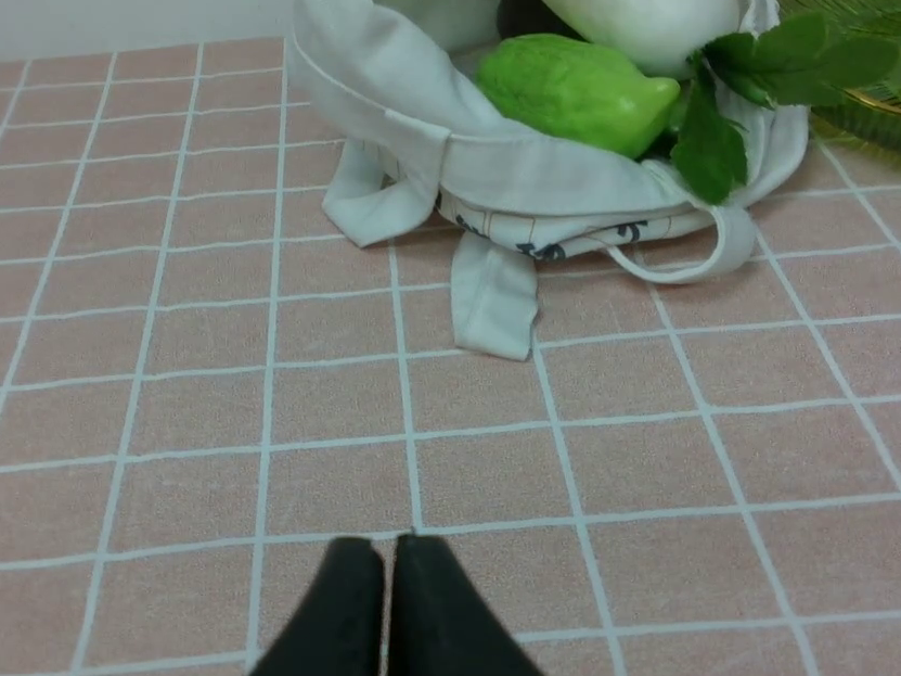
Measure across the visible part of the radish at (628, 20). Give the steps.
Actual span ≈ 6.5 cm
Opposite edges: (564, 20), (739, 20)
Span in pixels = 739 - 564 = 175 px
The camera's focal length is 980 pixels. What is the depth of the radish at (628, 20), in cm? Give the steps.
Depth = focal length · actual span / span in pixels = 980 · 6.5 / 175 = 36.4 cm
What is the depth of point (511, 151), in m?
0.316
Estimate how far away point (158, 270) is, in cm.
38.7
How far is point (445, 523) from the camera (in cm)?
28.7
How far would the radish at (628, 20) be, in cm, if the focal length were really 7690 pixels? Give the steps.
Depth = focal length · actual span / span in pixels = 7690 · 6.5 / 175 = 285.6 cm
